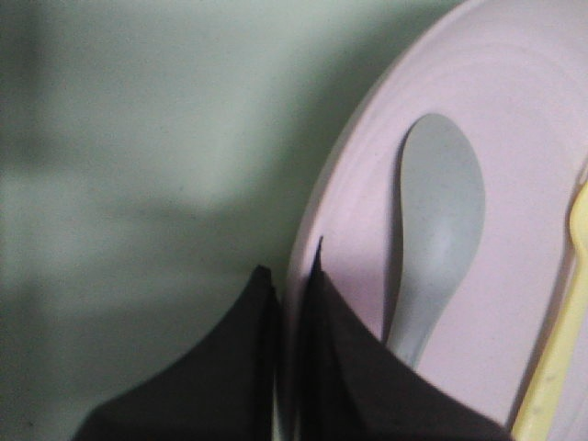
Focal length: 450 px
Between the surface at <72, 180> and the surface at <252, 193>, what's closest to the camera? the surface at <72, 180>
If I'm looking through this camera, how far away is the surface at <64, 231>? Use m. 0.113 m
Which is closer: the surface at <7, 380>, the surface at <390, 315>? the surface at <7, 380>
Pick the farther one: the surface at <205, 378> or the surface at <394, 269>. the surface at <394, 269>
